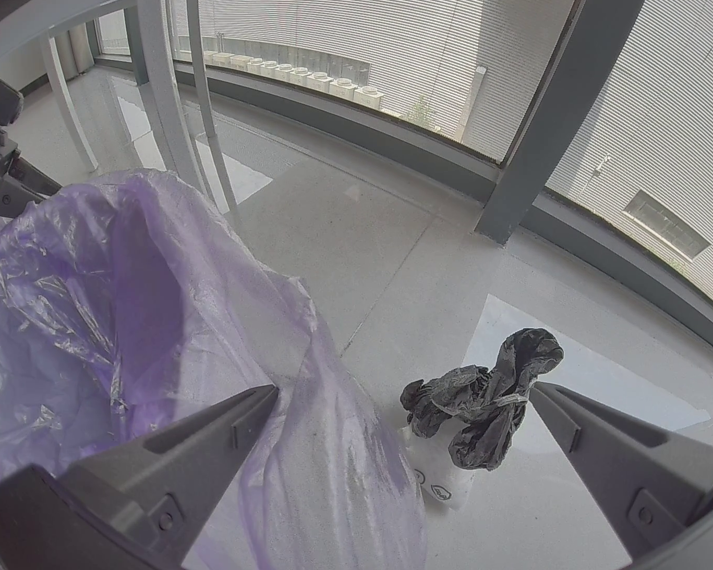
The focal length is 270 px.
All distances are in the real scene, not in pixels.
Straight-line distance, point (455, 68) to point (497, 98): 9.7 centimeters.
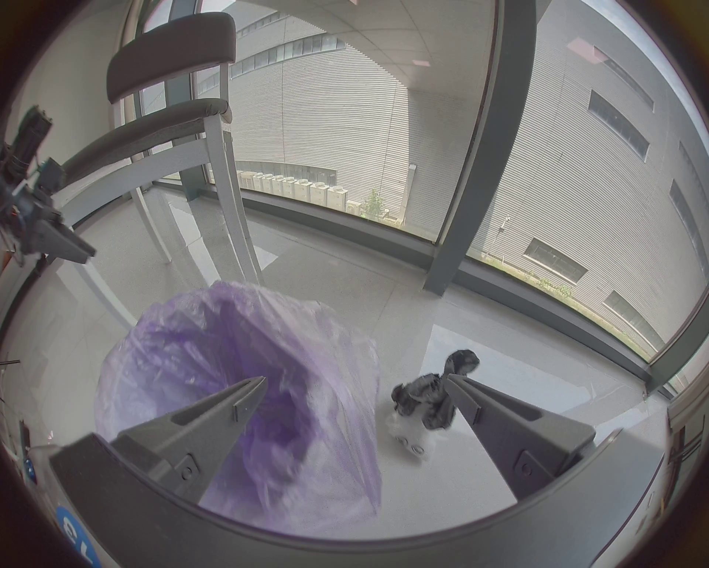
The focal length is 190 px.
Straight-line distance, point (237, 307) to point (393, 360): 31.1 centimeters.
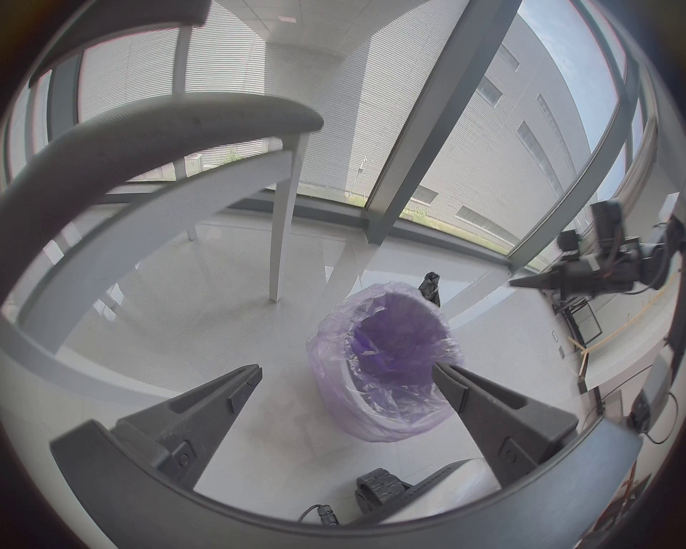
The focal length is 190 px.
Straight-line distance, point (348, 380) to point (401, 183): 58.5 centimeters.
